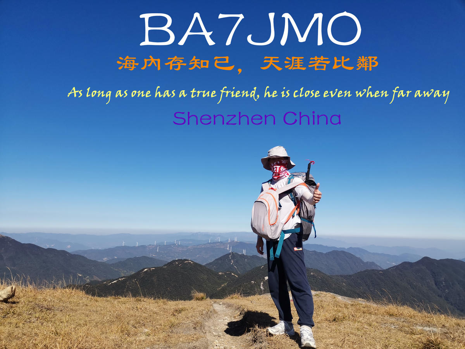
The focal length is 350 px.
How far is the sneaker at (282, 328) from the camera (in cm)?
318.3
